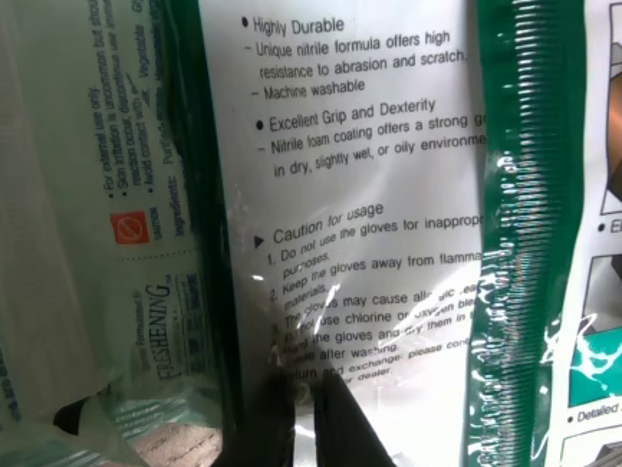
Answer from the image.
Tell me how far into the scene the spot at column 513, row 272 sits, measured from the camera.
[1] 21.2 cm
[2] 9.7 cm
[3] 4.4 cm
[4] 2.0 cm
2
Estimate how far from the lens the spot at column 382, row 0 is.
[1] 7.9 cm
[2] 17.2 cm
1
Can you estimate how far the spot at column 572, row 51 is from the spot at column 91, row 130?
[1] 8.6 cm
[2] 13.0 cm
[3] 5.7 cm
1
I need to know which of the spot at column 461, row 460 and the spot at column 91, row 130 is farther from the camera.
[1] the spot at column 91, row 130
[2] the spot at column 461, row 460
2
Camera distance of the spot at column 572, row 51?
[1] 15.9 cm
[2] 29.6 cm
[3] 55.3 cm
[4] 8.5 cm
4
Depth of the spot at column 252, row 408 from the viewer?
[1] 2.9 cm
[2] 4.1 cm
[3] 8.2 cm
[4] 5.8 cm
3
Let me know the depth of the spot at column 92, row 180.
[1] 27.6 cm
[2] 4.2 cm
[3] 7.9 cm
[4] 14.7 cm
3
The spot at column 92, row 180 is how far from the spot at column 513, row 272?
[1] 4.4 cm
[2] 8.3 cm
2
